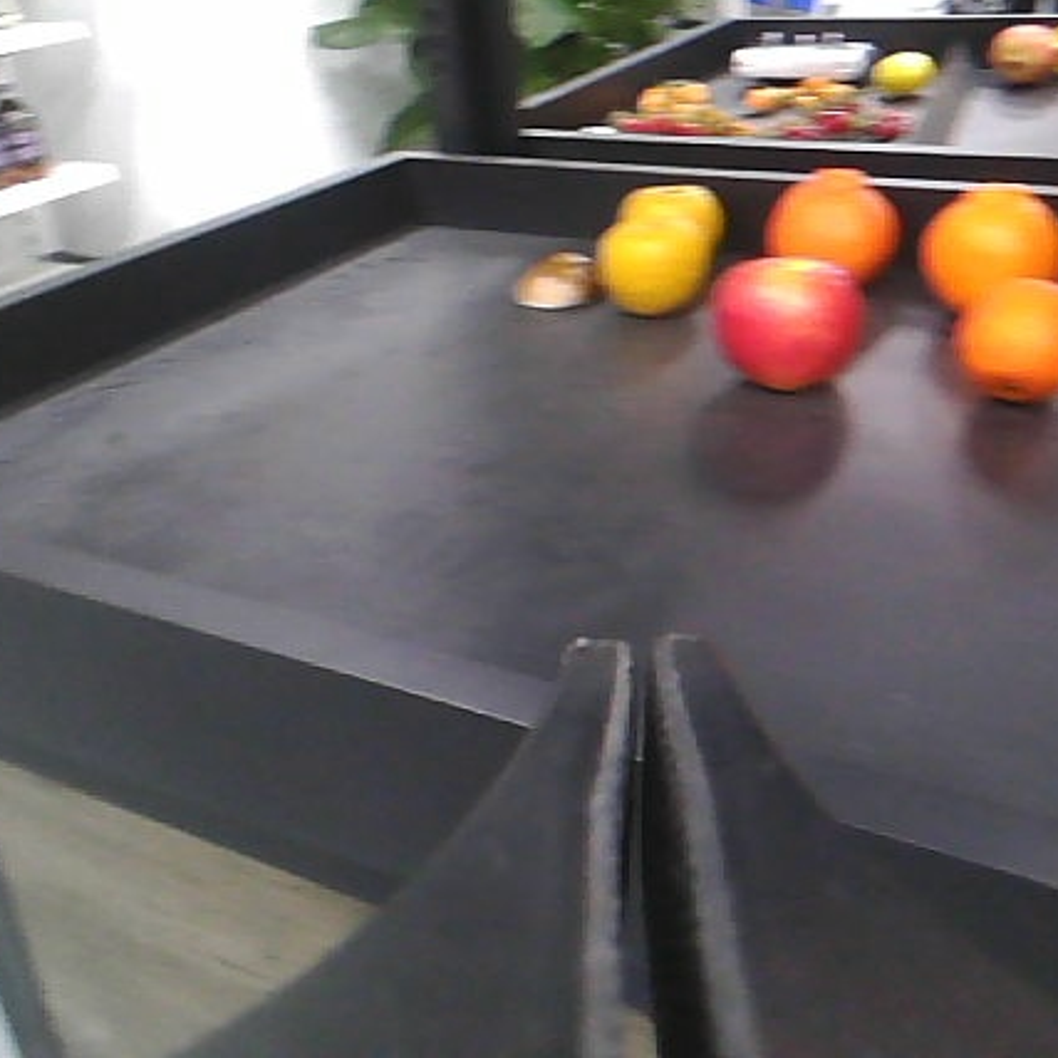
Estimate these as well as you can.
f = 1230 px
Input: What depth would a depth sensor at the camera report for the red apple at pixel (789, 313) in cm? Digits only.
Output: 77.4
Input: What's the z-distance of the lemon at pixel (655, 258) from the camera in cm? Digits only.
Output: 93.3
Input: Give an estimate of the distance between the orange at pixel (1024, 340) and the red apple at pixel (789, 313). In cm, please. Digits only.
Output: 14.2
Input: Determine the physical width of the lemon at pixel (655, 258). In cm, please. Digits only.
Output: 8.7
Input: Any idea how wide the red apple at pixel (789, 313) is in cm? Digits only.
Output: 9.6
